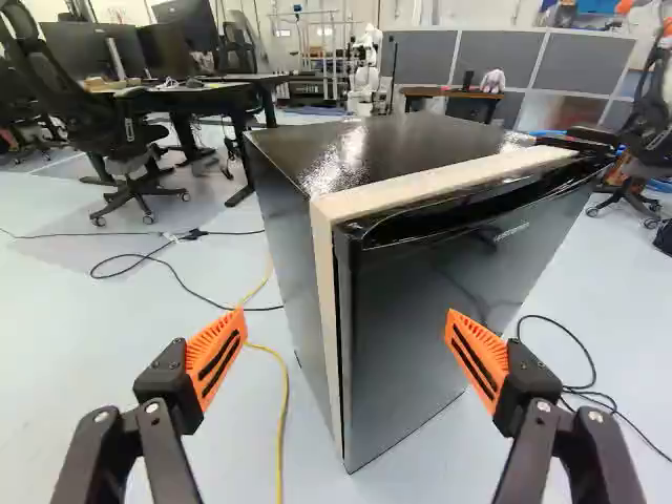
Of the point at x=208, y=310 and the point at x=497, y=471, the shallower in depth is the point at x=497, y=471.
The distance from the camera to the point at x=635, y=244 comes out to 160.1 centimetres.
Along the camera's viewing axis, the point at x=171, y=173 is 249.3 centimetres out.
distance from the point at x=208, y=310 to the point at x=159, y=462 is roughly 119.9 centimetres
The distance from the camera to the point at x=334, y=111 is 500.2 centimetres.
